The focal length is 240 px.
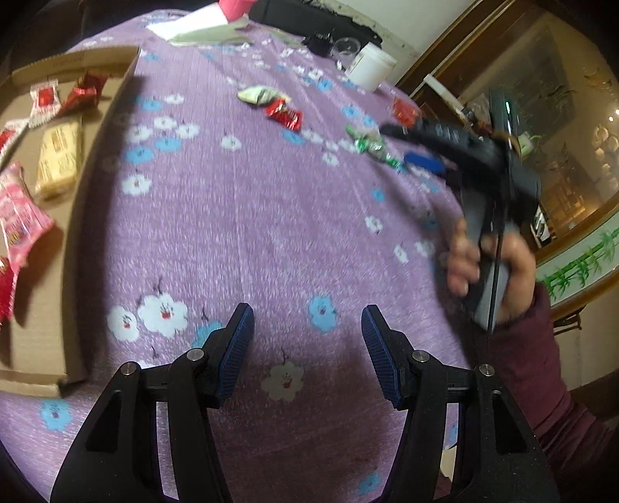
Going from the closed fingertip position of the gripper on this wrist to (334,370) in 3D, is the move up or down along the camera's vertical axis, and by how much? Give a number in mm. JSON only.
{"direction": "down", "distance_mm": 39}

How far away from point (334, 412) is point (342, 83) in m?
0.520

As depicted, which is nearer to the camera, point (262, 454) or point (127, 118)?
point (262, 454)

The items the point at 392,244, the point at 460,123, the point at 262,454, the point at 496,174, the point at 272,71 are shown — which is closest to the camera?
the point at 262,454

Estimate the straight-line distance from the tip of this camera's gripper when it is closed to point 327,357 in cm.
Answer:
3.4

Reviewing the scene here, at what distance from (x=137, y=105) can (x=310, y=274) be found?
0.732 ft

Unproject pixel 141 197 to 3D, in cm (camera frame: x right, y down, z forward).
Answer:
(-10.6, -3.6, 12.4)

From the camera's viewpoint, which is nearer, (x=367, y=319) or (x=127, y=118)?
(x=367, y=319)

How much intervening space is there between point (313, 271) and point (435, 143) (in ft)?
0.486

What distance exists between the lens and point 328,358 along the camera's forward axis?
13.8 centimetres

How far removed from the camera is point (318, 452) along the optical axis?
0.103 m

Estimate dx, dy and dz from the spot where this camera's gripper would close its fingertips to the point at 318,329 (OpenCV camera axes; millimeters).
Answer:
(7, 13, 14)

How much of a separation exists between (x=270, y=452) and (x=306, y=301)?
0.317ft

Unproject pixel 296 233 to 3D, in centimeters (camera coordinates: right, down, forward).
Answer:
(-0.7, -1.4, 17.1)

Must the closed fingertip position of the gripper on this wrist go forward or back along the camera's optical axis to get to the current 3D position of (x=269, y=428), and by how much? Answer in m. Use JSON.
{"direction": "back", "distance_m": 0.030}

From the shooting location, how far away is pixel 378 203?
9.49 inches

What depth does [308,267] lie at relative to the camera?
16.2cm

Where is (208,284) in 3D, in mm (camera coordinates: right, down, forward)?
(-55, 18, 125)

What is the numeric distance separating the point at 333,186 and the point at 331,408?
18.4 centimetres

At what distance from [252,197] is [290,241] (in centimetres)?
4.2

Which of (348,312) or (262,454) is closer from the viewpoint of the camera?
(262,454)

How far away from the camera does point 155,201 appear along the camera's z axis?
129mm

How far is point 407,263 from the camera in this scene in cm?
21.9

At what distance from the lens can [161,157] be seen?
143 mm

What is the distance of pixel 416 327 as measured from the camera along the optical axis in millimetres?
187

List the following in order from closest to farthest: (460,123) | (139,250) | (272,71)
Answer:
1. (139,250)
2. (272,71)
3. (460,123)

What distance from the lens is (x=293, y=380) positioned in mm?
122
